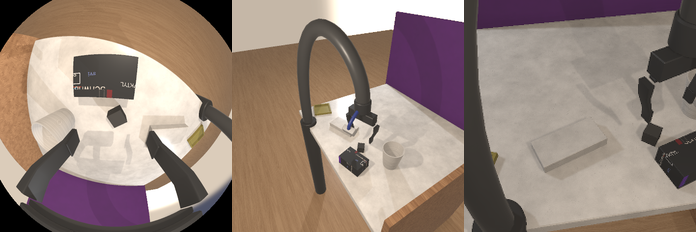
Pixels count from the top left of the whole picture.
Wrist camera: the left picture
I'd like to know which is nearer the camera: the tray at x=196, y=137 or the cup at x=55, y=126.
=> The cup
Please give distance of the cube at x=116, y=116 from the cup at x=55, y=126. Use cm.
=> 12.5 cm
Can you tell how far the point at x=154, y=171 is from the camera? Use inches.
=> 14.6 in
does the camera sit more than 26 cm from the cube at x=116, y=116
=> No
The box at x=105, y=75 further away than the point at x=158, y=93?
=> No
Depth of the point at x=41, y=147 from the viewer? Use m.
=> 0.297 m
